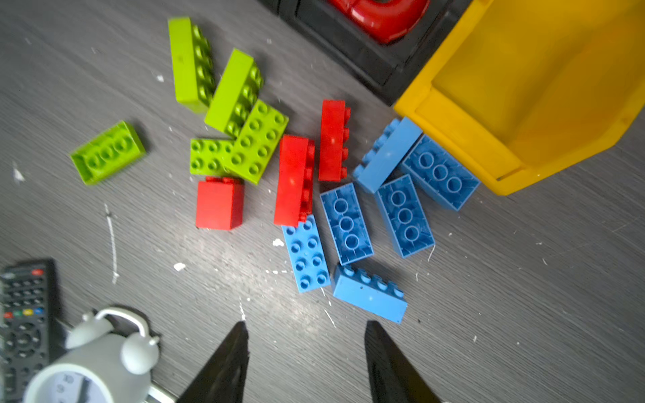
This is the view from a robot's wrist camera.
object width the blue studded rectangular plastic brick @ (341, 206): 0.033 metres
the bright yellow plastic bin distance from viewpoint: 0.210 metres
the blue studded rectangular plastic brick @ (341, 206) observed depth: 0.211 metres
